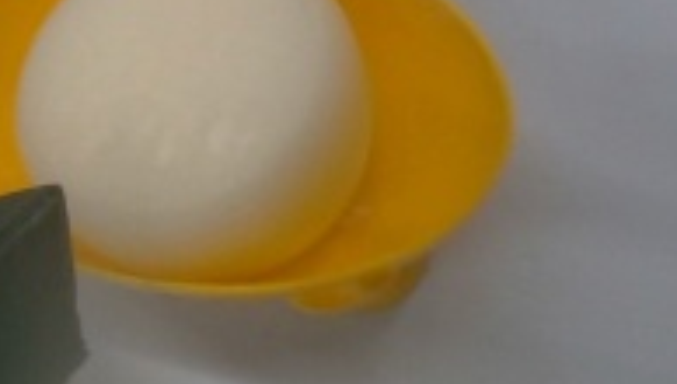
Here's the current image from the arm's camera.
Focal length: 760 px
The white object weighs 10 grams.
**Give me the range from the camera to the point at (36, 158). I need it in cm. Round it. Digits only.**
14

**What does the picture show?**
A white, rounded object sits in a shallow yellow container on a pale surface, with a dark grey-green gripper part at the left edge.

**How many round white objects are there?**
There is one round white object.

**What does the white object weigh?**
10 grams

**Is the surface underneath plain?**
Yes, it's plain.

